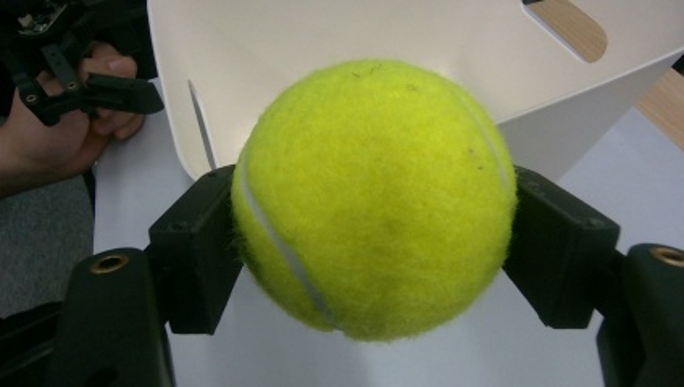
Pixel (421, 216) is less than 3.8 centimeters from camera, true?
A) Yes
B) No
B
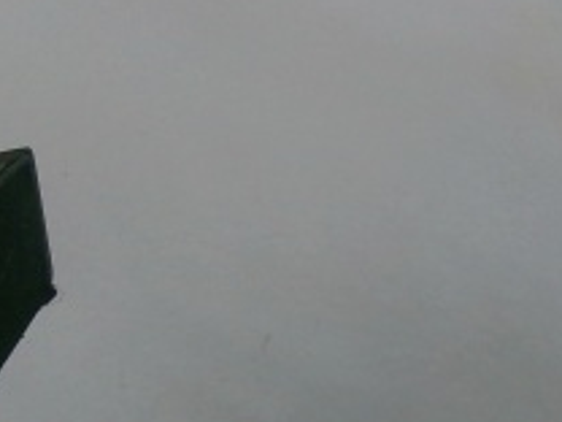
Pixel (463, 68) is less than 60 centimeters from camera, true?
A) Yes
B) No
A
